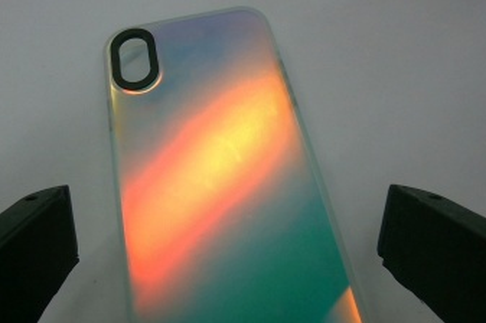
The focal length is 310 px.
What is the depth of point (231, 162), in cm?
12.8
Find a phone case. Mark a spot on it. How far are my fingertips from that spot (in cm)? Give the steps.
Where the fingertips would meet: at (228, 194), depth ≈ 11.4 cm
Phone case: at (238, 280), depth ≈ 11.2 cm
Forward = object depth − fingertip depth = 11.2 − 11.4 = -0.2 cm
Right of the fingertips ≈ 0.4 cm
Down from the fingertips ≈ 3.1 cm
Straight-line distance = √(forward² + right² + down²) = √((-0.2)² + 0.4² + 3.1²) = 3.1 cm
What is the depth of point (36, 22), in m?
0.162
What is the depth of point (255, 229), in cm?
11.8
